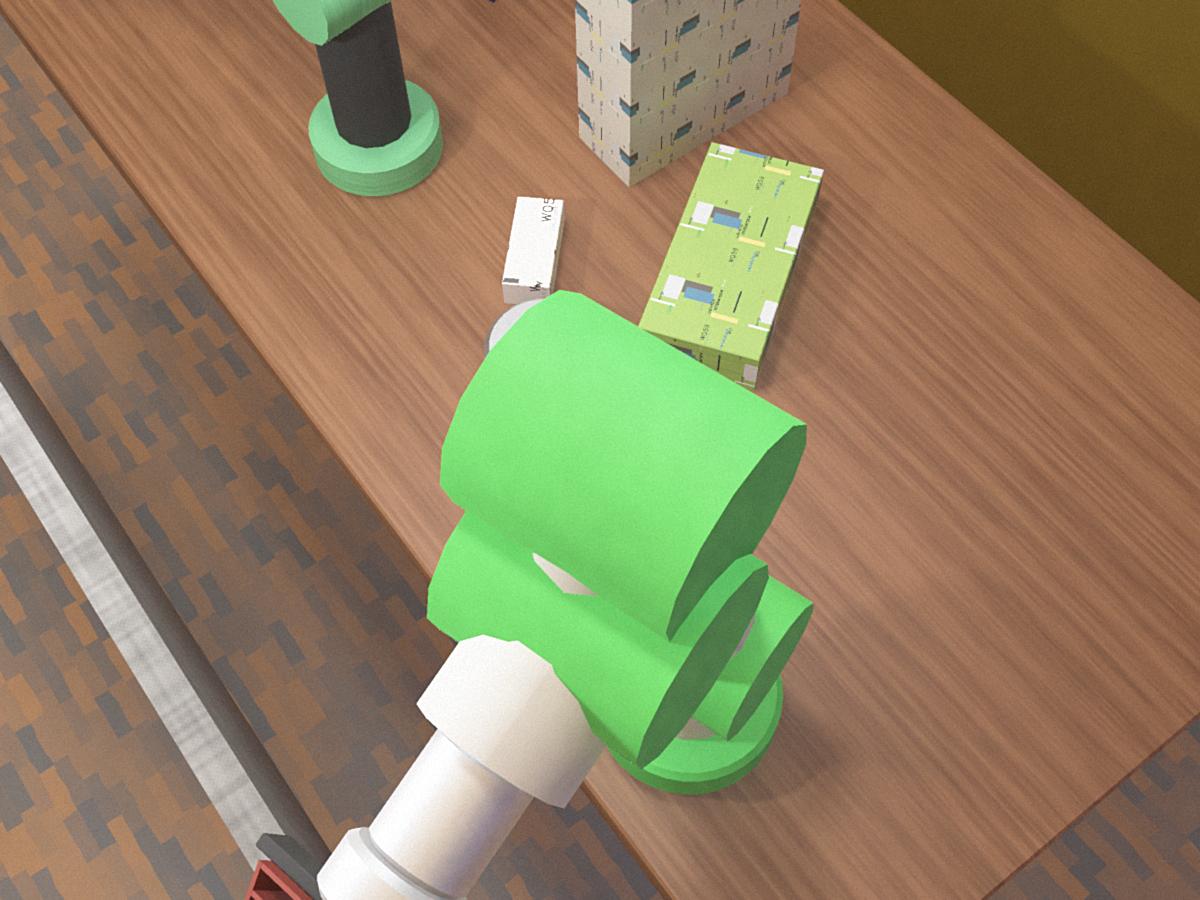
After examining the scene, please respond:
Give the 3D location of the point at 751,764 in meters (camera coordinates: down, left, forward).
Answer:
(0.190, -0.092, 0.832)

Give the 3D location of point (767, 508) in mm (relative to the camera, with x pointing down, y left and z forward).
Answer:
(21, -59, 487)

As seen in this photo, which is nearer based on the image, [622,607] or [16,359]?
[622,607]

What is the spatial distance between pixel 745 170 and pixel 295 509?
86.0 cm

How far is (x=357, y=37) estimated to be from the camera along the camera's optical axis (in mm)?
967

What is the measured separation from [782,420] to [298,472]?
1.341 m

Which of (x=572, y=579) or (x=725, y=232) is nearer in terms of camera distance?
(x=572, y=579)

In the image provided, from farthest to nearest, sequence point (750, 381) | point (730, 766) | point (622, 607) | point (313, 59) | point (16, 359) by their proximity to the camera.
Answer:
1. point (16, 359)
2. point (313, 59)
3. point (750, 381)
4. point (730, 766)
5. point (622, 607)

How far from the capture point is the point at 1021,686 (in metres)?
0.877

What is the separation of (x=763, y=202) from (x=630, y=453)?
0.626 m

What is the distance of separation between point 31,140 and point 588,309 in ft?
5.835

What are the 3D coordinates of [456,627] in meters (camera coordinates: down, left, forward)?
(0.065, 0.053, 0.505)

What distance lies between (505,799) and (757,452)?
16.1 cm

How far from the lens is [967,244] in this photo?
3.460 feet

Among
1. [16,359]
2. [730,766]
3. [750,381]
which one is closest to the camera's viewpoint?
[730,766]

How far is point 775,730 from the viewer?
32.89 inches

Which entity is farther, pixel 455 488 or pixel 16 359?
pixel 16 359

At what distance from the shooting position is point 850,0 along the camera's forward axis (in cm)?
163.7

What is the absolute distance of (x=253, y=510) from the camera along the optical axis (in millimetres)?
1692

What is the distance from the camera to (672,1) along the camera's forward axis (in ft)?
3.119

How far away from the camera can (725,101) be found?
1.083m

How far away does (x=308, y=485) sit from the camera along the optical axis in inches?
67.28

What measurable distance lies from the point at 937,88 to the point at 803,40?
120 millimetres
